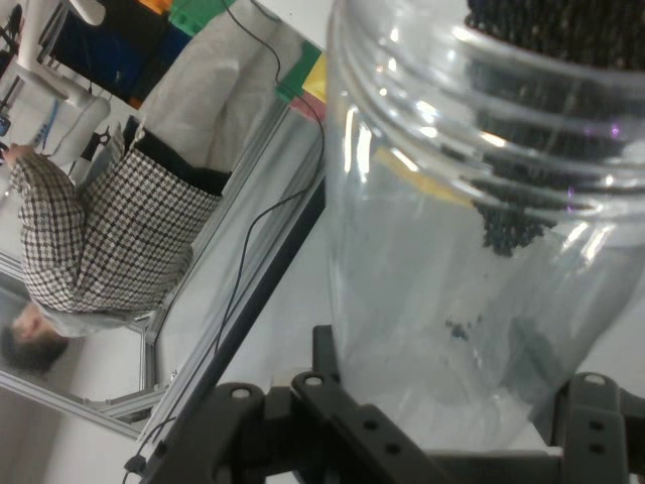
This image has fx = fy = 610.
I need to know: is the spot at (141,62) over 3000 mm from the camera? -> No
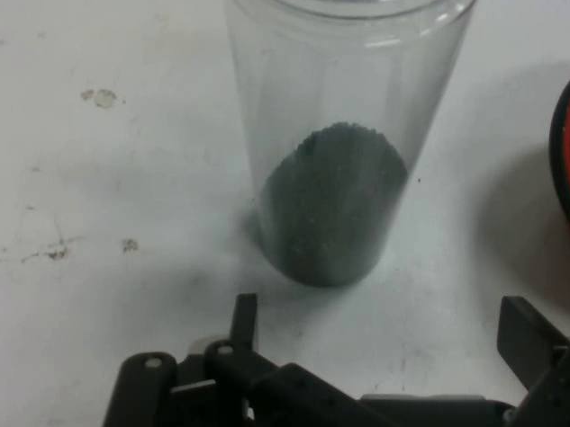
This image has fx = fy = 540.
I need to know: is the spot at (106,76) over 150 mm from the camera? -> Yes
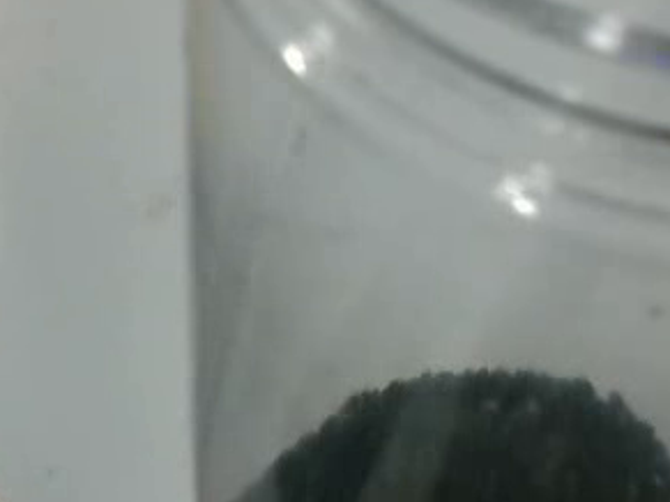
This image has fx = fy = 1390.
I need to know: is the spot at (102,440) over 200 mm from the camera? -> Yes
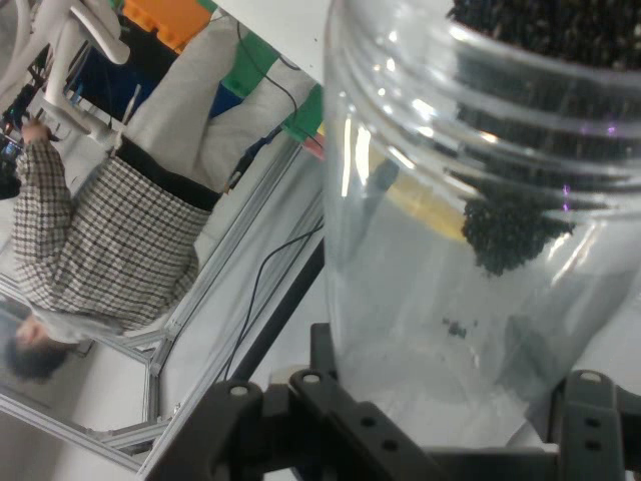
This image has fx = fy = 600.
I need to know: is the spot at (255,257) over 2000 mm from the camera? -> Yes
